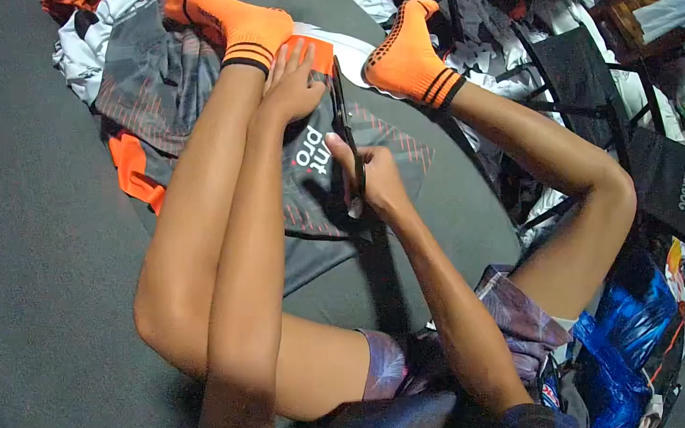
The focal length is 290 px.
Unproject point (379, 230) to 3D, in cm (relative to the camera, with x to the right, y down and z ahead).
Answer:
(5.2, 2.3, 40.1)

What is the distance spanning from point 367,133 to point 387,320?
274 mm

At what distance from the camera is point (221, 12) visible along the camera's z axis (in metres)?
0.33

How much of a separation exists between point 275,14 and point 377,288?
1.471 ft

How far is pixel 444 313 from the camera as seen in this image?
30.1cm

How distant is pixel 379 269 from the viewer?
1.332 ft

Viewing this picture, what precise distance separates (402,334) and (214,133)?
38.0cm

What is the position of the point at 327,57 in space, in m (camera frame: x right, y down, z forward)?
(-0.017, -0.240, 0.400)

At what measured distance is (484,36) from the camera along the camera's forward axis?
0.86m

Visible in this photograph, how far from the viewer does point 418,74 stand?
1.257ft

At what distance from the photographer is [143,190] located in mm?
355

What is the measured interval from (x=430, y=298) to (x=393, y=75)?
0.31 m

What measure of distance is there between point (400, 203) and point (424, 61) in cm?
23.3

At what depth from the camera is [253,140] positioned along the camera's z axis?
30.7 centimetres

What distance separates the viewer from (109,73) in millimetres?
323

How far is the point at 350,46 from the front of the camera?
0.41 meters

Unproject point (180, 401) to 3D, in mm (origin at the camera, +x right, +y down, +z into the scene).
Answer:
(-162, 189, 214)

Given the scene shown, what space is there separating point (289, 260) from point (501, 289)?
1.094 ft
